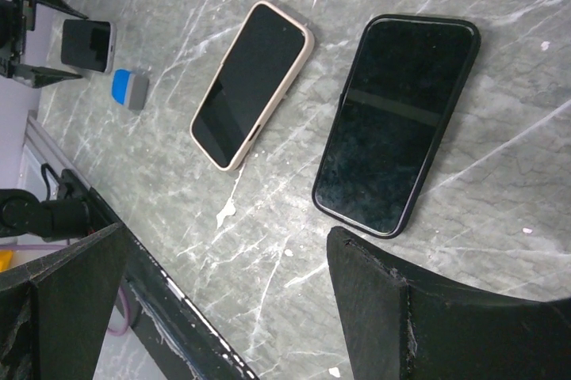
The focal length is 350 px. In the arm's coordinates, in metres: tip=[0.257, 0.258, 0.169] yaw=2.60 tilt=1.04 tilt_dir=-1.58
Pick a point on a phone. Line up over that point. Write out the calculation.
Phone: pixel (418, 51)
Where the gripper would land: (362, 208)
Offset right in the picture ≈ 0.039 m
Offset up in the picture ≈ 0.108 m
Picture right, in the arm's axes = (cos(yaw), sin(yaw)) = (cos(2.60), sin(2.60)) = (-0.857, 0.516)
Picture up, in the arm's axes = (-sin(yaw), cos(yaw)) = (-0.516, -0.857)
Move = offset right × picture right + offset up × picture up = 0.039 × (-0.857, 0.516) + 0.108 × (-0.516, -0.857) = (-0.089, -0.072) m
New position = tip + move = (0.257, 0.258) + (-0.089, -0.072) = (0.168, 0.186) m
Length of the move = √((-0.089)² + (-0.072)²) = 0.114 m
Lined up before moving (within 0.02 m)? 0.114 ≥ 0.02, so no
